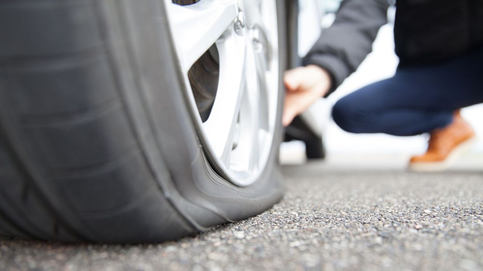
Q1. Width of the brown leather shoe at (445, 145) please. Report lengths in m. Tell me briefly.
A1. The width across the brown leather shoe at (445, 145) works out to 0.10 m.

